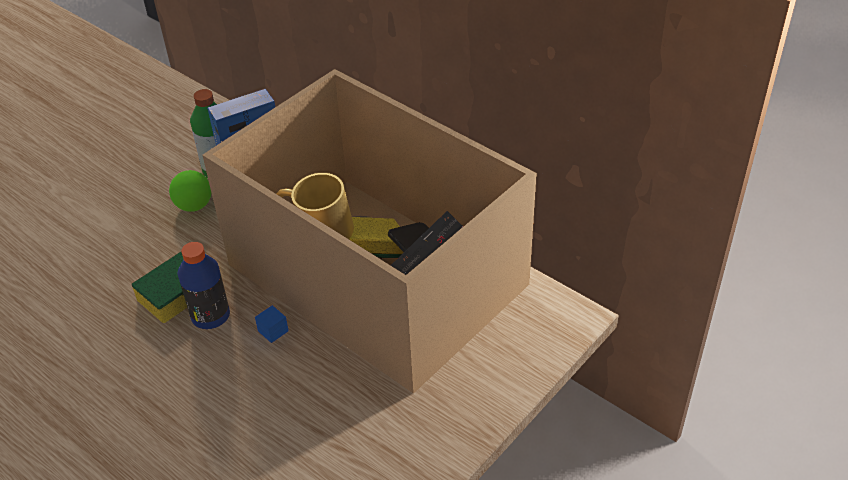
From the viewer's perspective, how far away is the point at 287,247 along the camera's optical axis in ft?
4.50

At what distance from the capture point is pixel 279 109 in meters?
1.46

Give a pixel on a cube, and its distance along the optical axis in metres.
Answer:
(271, 324), 1.415 metres

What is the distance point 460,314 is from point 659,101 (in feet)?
1.79

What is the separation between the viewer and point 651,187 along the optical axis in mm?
1765

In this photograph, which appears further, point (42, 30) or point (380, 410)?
point (42, 30)

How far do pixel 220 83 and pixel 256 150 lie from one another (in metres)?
1.17

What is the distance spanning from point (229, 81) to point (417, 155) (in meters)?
1.18

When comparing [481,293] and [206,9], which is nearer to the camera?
[481,293]

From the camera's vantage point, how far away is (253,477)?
1.28m

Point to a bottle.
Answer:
(203, 287)

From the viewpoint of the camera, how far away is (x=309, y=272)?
1.37 meters

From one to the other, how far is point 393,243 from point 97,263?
474mm

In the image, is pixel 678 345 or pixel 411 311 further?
pixel 678 345

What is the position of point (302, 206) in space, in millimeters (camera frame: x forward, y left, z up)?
(1412, 171, 47)

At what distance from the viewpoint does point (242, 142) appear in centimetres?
142.7

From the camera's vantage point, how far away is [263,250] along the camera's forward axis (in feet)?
4.69

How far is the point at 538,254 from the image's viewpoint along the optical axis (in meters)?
2.09

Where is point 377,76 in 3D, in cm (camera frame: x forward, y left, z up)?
(211.0, 9.8, 34.3)
